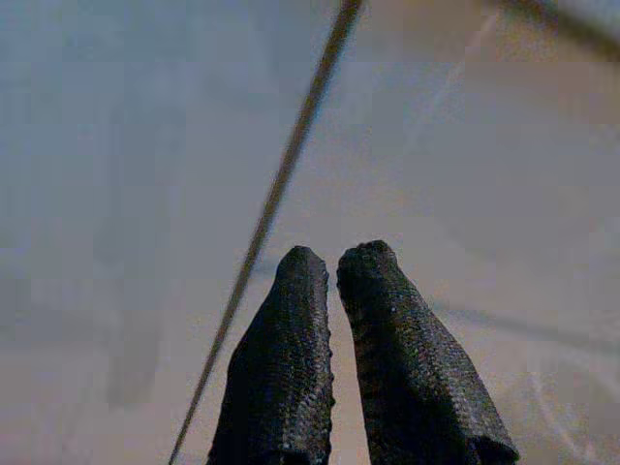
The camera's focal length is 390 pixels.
[INFO] depth at the spot at pixel (x=394, y=308): 7.1 centimeters
[INFO] farthest of the spot at pixel (x=339, y=160) and the spot at pixel (x=389, y=330): The spot at pixel (x=339, y=160)
[INFO] viewer distance to the spot at pixel (x=317, y=305): 7.4 centimeters
[INFO] the spot at pixel (x=387, y=422) depth from viewpoint: 6.1 centimeters
[INFO] the spot at pixel (x=171, y=253)–the spot at pixel (x=389, y=330) distance: 14.4 centimeters
[INFO] nearer the camera, the spot at pixel (x=62, y=446) or the spot at pixel (x=171, y=253): The spot at pixel (x=171, y=253)
[INFO] estimated 3D distance, the spot at pixel (x=62, y=446) to the spot at pixel (x=387, y=422): 43.4 centimeters
